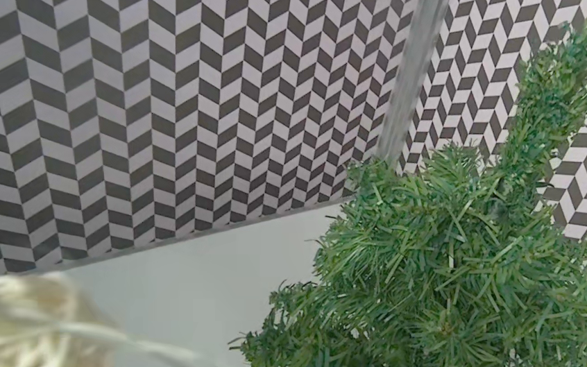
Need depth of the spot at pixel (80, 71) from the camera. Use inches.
Around 21 inches.

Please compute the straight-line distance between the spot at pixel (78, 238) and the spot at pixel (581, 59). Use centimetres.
About 59 centimetres, straight-line.

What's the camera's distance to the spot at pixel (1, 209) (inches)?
22 inches or so.

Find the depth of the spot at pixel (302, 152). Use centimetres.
Maybe 74 centimetres.

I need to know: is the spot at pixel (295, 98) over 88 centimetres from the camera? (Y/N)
N.

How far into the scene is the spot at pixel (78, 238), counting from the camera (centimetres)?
Around 63 centimetres.

